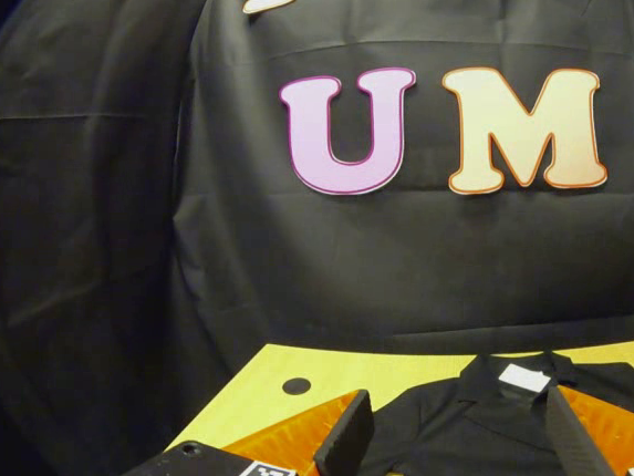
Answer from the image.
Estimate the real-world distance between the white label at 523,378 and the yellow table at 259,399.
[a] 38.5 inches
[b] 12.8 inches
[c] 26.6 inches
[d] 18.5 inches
[d] 18.5 inches
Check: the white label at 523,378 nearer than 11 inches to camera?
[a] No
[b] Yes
[a] No
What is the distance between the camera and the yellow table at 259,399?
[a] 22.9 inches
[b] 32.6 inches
[a] 22.9 inches
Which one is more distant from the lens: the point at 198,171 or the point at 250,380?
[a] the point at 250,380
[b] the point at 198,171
[b] the point at 198,171
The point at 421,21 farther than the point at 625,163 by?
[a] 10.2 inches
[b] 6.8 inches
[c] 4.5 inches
[c] 4.5 inches
